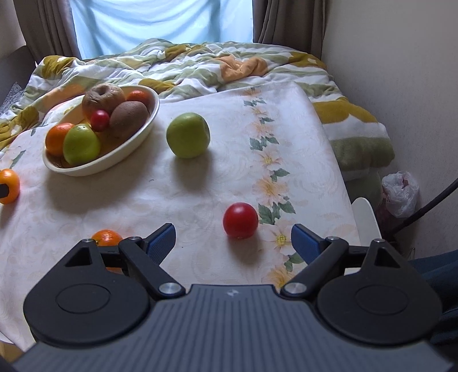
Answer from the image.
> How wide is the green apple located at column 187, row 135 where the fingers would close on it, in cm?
4.7cm.
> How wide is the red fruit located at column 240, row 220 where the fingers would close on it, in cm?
3.0cm.
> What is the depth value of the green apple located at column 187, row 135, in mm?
215mm.
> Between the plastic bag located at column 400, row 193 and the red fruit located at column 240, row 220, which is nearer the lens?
The red fruit.
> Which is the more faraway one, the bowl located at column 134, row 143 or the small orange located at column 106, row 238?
The bowl.
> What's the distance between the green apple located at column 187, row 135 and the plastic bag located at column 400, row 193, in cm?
63.6cm.
